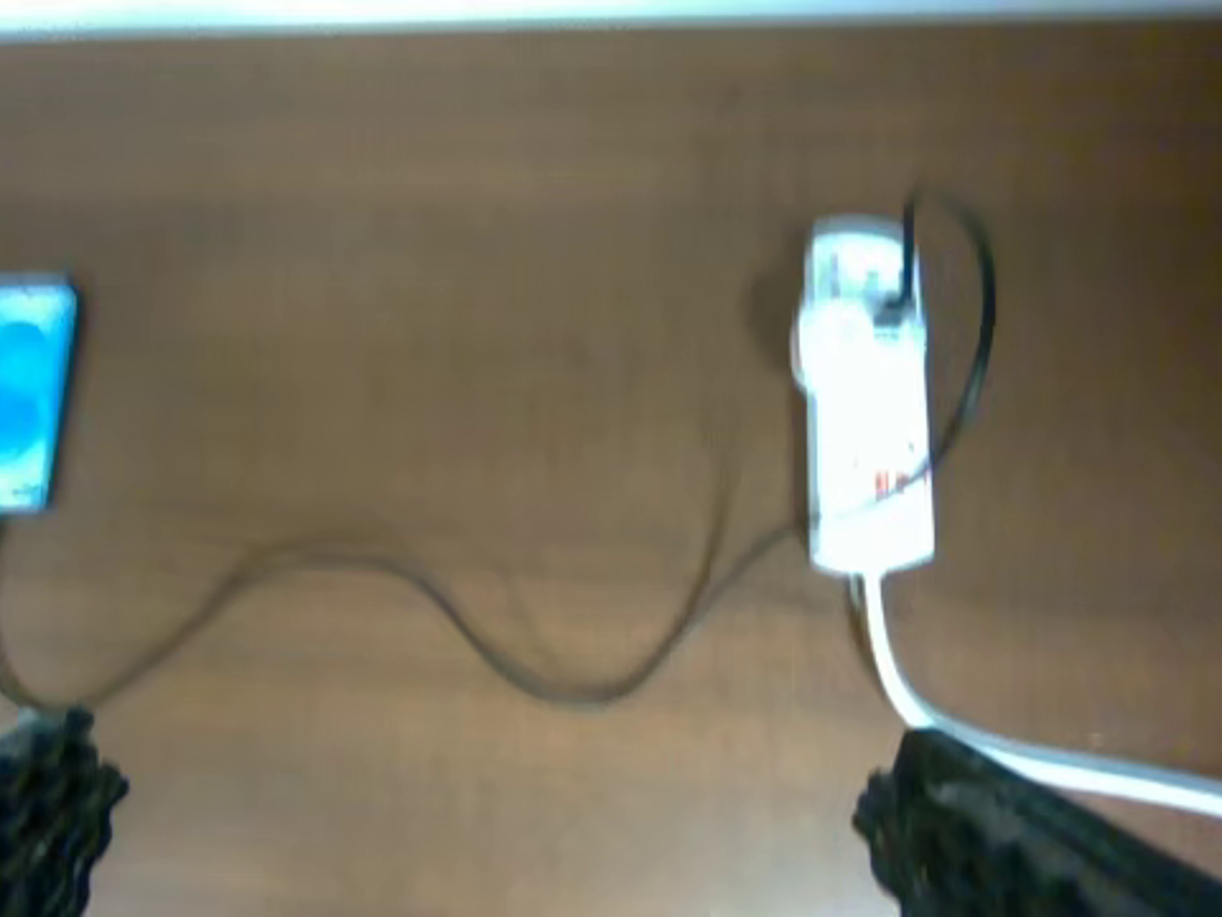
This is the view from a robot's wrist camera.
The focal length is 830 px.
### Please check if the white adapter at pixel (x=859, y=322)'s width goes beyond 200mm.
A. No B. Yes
A. No

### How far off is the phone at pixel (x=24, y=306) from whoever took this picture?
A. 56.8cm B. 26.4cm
A. 56.8cm

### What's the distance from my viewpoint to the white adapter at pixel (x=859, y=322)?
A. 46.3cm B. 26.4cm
A. 46.3cm

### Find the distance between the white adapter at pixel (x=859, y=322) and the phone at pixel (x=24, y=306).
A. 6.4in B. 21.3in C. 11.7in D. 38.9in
B. 21.3in

